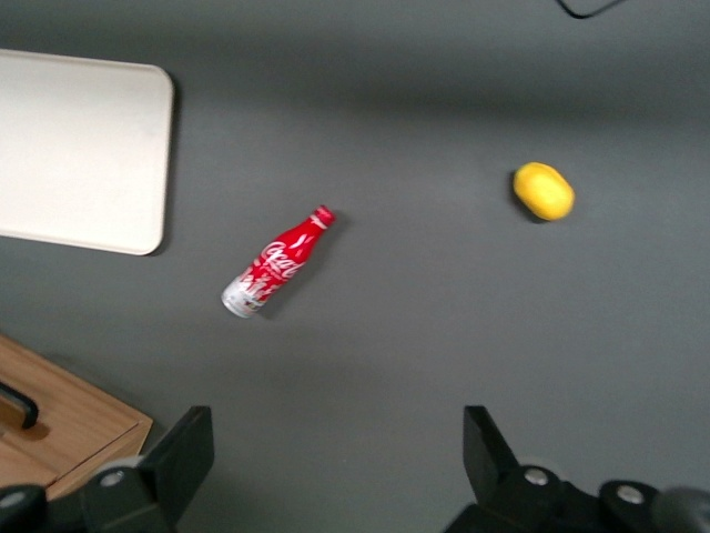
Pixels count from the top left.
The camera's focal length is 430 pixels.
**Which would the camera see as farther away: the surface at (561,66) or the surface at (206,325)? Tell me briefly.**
That's the surface at (206,325).

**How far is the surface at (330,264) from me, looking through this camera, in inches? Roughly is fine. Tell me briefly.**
Close to 24 inches.

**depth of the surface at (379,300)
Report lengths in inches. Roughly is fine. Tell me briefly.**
24 inches or so.

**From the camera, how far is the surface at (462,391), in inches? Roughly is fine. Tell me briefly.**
Estimated at 24 inches.

